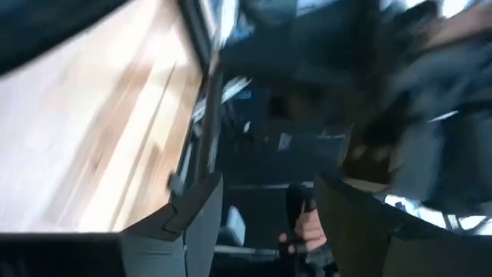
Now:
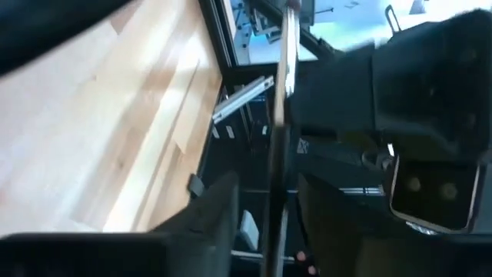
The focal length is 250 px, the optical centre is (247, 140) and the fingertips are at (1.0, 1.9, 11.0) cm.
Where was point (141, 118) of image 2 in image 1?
[116, 116]
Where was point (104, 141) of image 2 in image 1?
[77, 141]
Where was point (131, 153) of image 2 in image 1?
[106, 153]
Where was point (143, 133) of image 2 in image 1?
[119, 132]
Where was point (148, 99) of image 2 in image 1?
[124, 97]
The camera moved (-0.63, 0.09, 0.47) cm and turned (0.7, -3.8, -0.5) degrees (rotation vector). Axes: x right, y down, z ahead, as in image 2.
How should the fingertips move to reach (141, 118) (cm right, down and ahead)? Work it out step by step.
In image 1: (116, 116)
Lens distortion: small
Corrected for the turn = (116, 116) rotated by (-0.7, 3.8, 0.5) degrees = (137, 119)
Shift in x = 137 - 141 = -4 px, too small to triangulate
Depth: about 25.8 cm
Right of the camera: about -11.1 cm
Down from the camera: about -2.4 cm
From the fingertips = (right, down, depth) - fingertips = (-11.1, -2.4, 25.8) - (1.0, 1.9, 11.0) = (-12.1, -4.3, 14.8) cm
Is that point where the fingertips would close? no
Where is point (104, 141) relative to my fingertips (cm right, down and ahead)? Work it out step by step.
In image 1: (77, 141)
Lens distortion: small
Corrected for the turn = (77, 141) rotated by (-0.7, 3.8, 0.5) degrees = (100, 143)
Shift in x = 100 - 104 = -4 px, too small to triangulate
Depth: about 21.1 cm
Right of the camera: about -12.2 cm
Down from the camera: about 0.0 cm
From the fingertips = (right, down, depth) - fingertips = (-12.2, 0.0, 21.1) - (1.0, 1.9, 11.0) = (-13.2, -1.9, 10.1) cm
Is that point where the fingertips would close? no
